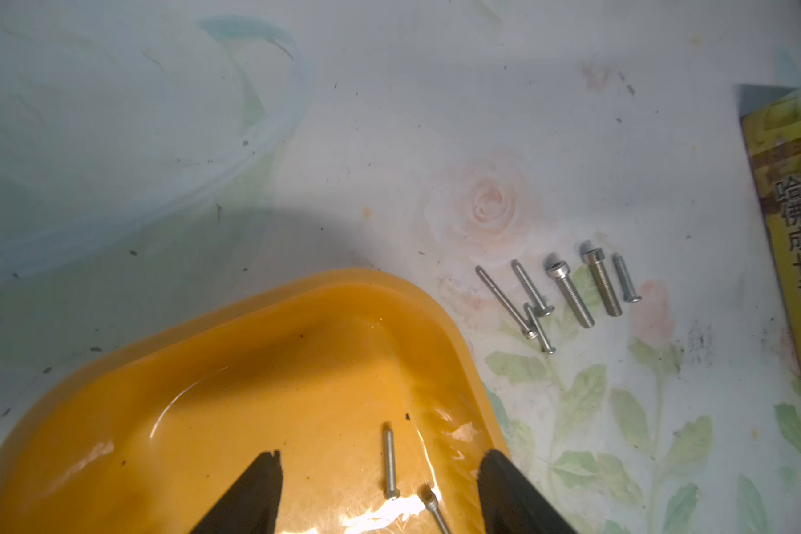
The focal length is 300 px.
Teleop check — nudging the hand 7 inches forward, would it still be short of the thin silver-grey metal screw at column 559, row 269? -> no
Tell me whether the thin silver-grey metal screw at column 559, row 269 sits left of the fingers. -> no
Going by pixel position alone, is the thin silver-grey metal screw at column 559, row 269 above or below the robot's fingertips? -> above
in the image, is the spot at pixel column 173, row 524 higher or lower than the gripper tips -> lower
